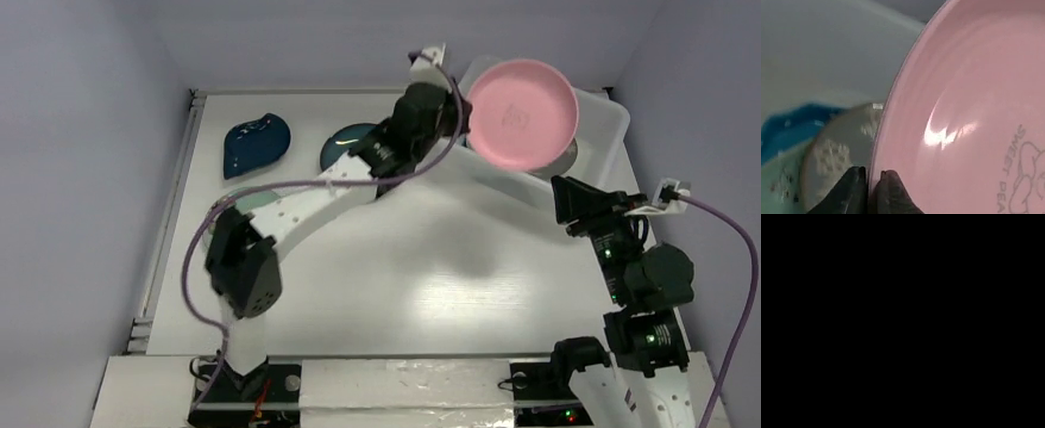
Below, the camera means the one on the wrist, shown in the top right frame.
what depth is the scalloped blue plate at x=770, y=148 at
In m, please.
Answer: 0.407 meters.
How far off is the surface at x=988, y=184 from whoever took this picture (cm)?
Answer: 18.0 centimeters.
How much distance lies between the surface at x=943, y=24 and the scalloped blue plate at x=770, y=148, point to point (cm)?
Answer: 29.9 centimeters.
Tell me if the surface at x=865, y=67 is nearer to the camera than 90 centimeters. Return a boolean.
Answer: True
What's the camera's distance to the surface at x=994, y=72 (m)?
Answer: 0.179 meters.
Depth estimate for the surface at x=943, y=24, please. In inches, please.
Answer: 6.1 inches.
